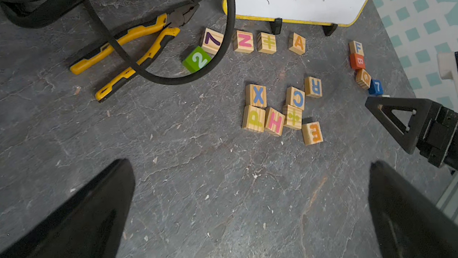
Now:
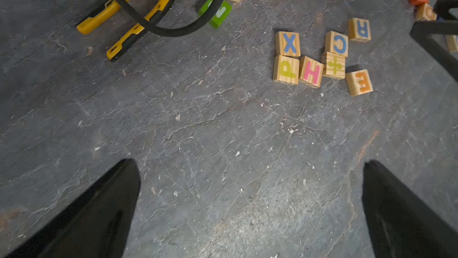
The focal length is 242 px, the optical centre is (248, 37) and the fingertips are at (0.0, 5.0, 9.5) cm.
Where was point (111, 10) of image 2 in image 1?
[105, 54]
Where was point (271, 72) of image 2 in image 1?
[241, 120]
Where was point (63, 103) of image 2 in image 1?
[44, 141]
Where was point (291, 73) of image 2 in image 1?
[258, 122]
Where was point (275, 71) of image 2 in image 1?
[244, 119]
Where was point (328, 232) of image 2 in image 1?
out of view
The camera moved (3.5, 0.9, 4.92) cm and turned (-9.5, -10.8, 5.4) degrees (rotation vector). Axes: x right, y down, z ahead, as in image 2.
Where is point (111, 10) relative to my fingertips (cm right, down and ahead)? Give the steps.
In image 1: (105, 54)
Lens distortion: small
With the camera's turn undone = (105, 54) rotated by (9.5, 10.8, -5.4) degrees = (161, 24)
Shift in x = 161 - 111 = 50 px
Pixels from centre = 161 - 248 = -87 px
Depth = (focal length · move right - pixels from centre · move ahead) / shift = (242 · 3.5 - (-87) · 4.92) / 50 = (847 - (-428.04)) / 50 = 1275.04 / 50 = 25.5 cm
Right of the camera ≈ -14.4 cm
Down from the camera ≈ -2.6 cm
From the fingertips = (right, down, depth) - fingertips = (-14.4, -2.6, 25.5) - (0.0, 5.0, 9.5) = (-14.4, -7.6, 16.0) cm
Between the fingers? no
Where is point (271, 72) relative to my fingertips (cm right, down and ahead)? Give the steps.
In image 1: (241, 120)
Lens distortion: small
With the camera's turn undone = (241, 120) rotated by (9.5, 10.8, -5.4) degrees = (292, 76)
Shift in x = 292 - 271 = 21 px
Pixels from centre = 292 - 248 = 44 px
Depth = (focal length · move right - pixels from centre · move ahead) / shift = (242 · 3.5 - 44 · 4.92) / 21 = (847 - 216.48) / 21 = 630.52 / 21 = 30.0 cm
Right of the camera ≈ 2.8 cm
Down from the camera ≈ 4.0 cm
From the fingertips = (right, down, depth) - fingertips = (2.8, 4.0, 30.0) - (0.0, 5.0, 9.5) = (2.8, -1.0, 20.5) cm
Between the fingers? no
